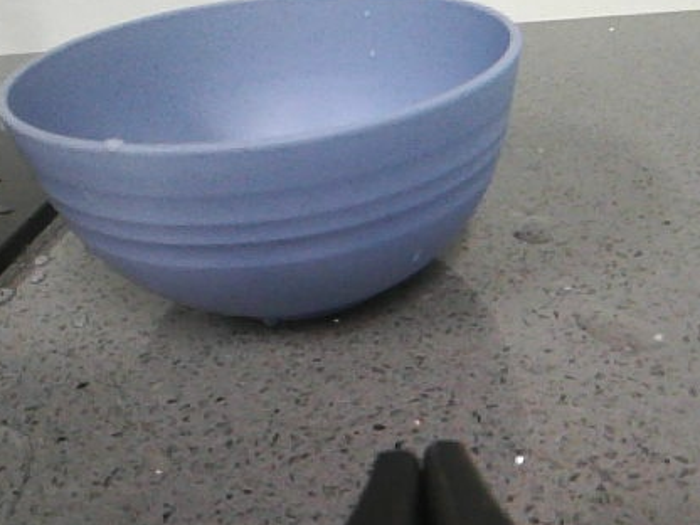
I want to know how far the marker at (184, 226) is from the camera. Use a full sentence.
I don't see any marker in this image.
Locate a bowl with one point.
(265, 150)
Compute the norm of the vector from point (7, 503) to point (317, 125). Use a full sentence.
The distance of point (7, 503) from point (317, 125) is about 17.5 cm.
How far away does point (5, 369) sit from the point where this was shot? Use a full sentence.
Along the camera's viewing axis, point (5, 369) is 25.3 cm out.
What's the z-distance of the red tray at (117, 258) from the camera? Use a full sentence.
The camera can't see the red tray from here.
